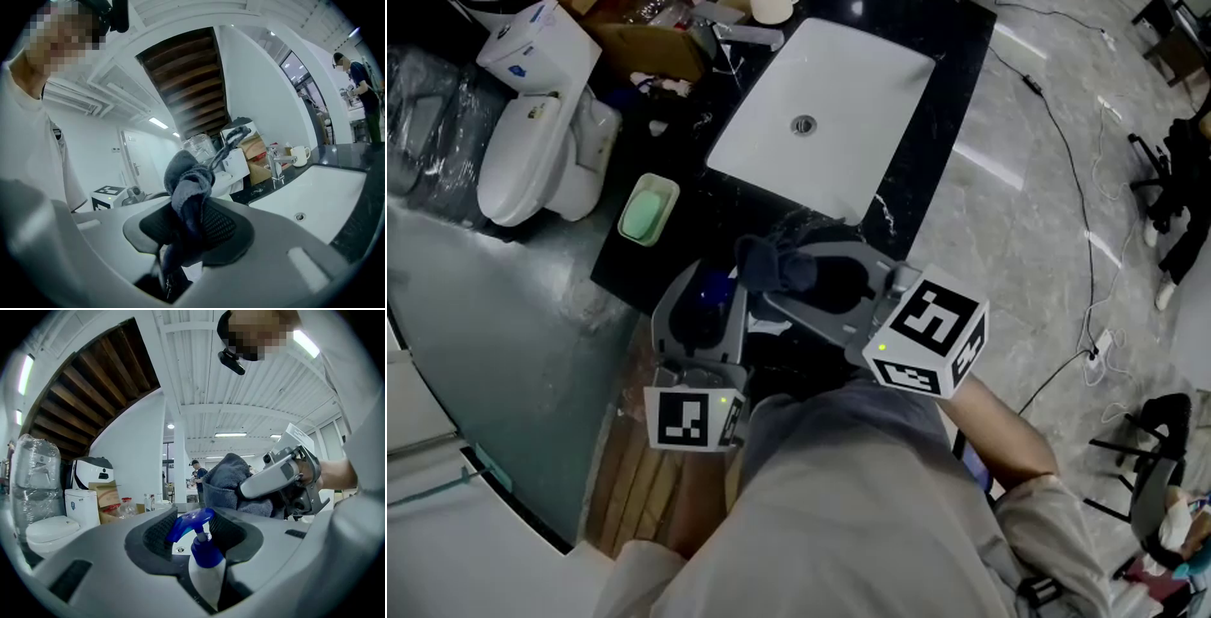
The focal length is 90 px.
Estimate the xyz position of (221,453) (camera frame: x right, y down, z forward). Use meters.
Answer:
(1.479, -0.529, 4.475)

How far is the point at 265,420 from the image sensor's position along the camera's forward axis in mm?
2498

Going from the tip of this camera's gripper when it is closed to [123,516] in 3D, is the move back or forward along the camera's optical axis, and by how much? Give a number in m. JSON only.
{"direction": "forward", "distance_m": 0.635}

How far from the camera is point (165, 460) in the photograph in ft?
19.670

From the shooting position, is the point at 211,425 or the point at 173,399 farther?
the point at 211,425

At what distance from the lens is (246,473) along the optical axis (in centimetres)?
11.1

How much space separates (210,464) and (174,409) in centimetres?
353.5

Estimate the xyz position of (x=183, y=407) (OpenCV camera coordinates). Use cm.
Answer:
(-23.2, -138.9, 203.1)

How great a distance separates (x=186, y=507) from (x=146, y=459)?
0.866 meters

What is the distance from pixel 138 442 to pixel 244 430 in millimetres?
3688

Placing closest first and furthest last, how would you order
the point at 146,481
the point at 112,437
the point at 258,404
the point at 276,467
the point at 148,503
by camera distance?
the point at 276,467 < the point at 148,503 < the point at 146,481 < the point at 112,437 < the point at 258,404

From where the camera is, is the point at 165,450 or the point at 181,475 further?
the point at 165,450

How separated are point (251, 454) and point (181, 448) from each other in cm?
417.9

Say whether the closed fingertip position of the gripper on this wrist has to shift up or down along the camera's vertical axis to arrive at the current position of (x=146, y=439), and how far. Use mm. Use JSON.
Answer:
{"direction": "up", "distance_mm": 413}

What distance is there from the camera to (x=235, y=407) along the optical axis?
1.979 m

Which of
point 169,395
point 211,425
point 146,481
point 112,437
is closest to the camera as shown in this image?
point 146,481

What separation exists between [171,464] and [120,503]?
5.140m

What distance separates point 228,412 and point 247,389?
873 millimetres

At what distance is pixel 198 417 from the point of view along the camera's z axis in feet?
8.329

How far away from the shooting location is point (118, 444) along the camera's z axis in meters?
1.252

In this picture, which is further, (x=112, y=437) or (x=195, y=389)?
(x=195, y=389)

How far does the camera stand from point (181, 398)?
1.830m

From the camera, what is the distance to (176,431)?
225.5 centimetres

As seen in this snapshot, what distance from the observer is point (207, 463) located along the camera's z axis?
485.6 centimetres

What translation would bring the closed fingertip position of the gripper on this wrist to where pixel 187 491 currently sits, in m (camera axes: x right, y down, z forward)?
(-0.136, 0.722, 2.377)

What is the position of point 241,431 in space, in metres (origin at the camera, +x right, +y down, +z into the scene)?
(2.002, -1.314, 3.343)

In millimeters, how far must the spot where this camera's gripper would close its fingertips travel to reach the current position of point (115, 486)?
1242
